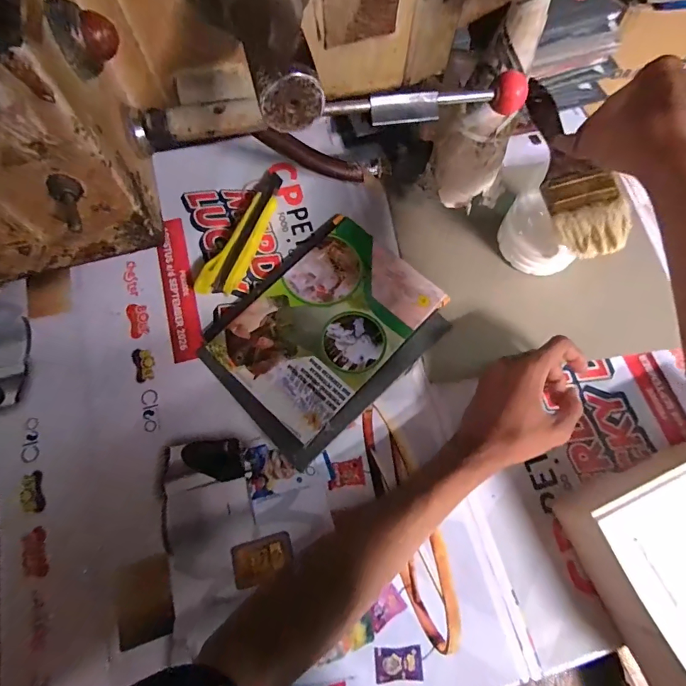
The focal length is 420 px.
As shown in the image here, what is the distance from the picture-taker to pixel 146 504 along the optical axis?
0.39 metres

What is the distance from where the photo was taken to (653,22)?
1.16m

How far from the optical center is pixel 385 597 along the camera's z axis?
36.2 centimetres

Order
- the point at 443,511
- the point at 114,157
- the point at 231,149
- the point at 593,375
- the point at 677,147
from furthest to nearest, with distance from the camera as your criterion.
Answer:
the point at 231,149 → the point at 593,375 → the point at 443,511 → the point at 677,147 → the point at 114,157

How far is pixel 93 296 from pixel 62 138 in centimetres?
30.4

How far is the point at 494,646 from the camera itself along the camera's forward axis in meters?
0.35

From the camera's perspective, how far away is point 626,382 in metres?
0.42

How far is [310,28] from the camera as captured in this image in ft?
0.86

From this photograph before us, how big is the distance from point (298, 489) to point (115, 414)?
193mm

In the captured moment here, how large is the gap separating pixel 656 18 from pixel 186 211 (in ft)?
4.72

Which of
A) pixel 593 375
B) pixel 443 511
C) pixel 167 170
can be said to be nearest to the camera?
pixel 443 511

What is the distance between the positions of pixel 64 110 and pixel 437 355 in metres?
0.35

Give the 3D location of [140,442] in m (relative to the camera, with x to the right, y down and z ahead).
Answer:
(-0.193, 0.094, 0.405)

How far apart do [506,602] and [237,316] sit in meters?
0.36

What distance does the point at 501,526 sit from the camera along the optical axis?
14.98 inches

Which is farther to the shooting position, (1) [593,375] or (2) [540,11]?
(1) [593,375]

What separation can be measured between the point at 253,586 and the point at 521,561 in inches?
9.19

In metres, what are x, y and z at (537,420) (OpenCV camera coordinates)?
(0.164, 0.065, 0.354)

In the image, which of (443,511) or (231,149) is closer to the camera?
(443,511)

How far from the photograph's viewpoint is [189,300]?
45.5 cm

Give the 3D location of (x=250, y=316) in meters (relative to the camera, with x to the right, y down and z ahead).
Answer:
(-0.096, -0.027, 0.438)

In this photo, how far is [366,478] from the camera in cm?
39.3
